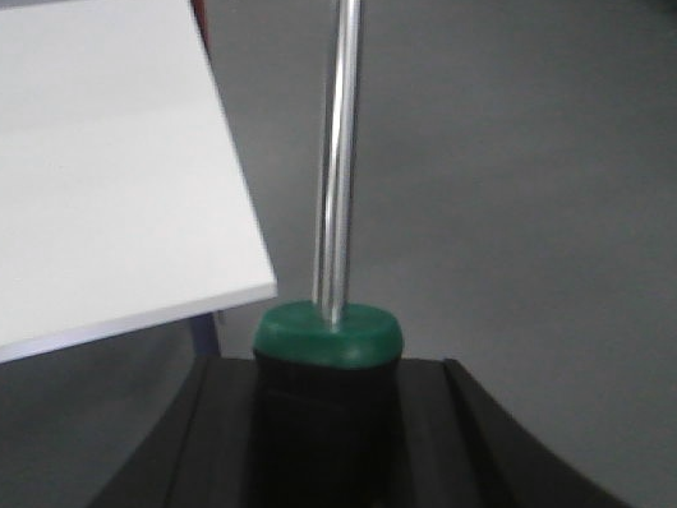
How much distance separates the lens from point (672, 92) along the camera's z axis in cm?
211.5

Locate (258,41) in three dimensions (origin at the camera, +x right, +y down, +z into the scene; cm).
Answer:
(-29.1, -77.7, 229.0)

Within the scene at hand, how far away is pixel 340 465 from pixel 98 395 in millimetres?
1391

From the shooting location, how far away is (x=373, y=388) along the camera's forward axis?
105mm

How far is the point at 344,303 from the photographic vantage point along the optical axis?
11.6 centimetres

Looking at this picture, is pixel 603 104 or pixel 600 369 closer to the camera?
pixel 600 369

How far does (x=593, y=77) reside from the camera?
2.180m

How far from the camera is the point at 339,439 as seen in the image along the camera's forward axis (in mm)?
104

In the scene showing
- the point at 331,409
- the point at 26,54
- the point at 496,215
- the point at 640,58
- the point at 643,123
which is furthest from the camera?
the point at 640,58

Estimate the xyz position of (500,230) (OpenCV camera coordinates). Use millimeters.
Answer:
(427, -64, 1682)

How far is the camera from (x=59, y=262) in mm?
580

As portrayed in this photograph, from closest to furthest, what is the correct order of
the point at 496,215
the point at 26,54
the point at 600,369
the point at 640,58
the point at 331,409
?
the point at 331,409 < the point at 26,54 < the point at 600,369 < the point at 496,215 < the point at 640,58

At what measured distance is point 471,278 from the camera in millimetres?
1570

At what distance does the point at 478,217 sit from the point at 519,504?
168.5 centimetres

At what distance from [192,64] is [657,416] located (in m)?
1.138

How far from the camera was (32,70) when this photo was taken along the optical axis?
799 mm

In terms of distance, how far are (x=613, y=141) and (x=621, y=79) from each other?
36.1cm

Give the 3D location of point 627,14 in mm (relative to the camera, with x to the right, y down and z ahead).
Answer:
(1122, -933, 2473)

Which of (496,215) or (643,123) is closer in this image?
(496,215)

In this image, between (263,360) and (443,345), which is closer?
(263,360)

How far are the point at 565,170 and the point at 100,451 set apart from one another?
1417 mm

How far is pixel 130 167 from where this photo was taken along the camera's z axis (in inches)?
26.48
